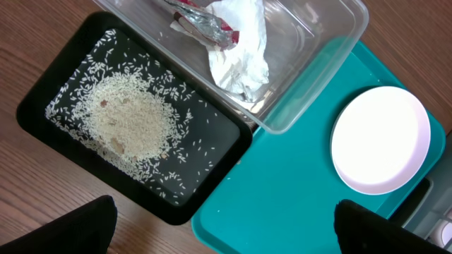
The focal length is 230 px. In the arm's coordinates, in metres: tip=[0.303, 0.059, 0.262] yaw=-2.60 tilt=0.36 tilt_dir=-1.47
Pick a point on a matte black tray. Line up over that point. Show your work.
Matte black tray: pixel (102, 21)
Going straight down, the gripper lands at: (198, 127)
Gap right in the image ≈ -0.131 m
Gap up in the image ≈ 0.150 m
Image right, in the arm's axes = (cos(yaw), sin(yaw)) = (cos(-2.60), sin(-2.60)) = (-0.857, -0.516)
Image up, in the arm's axes = (-sin(yaw), cos(yaw)) = (0.516, -0.857)
Move = gap right × image right + gap up × image up = -0.131 × (-0.857, -0.516) + 0.150 × (0.516, -0.857) = (0.190, -0.061) m
New position = tip + move = (0.303, 0.059) + (0.190, -0.061) = (0.493, -0.002) m
Length of the move = √(0.190² + (-0.061)²) = 0.200 m
Lined up already (within 0.02 m)? 0.200 ≥ 0.02, so no
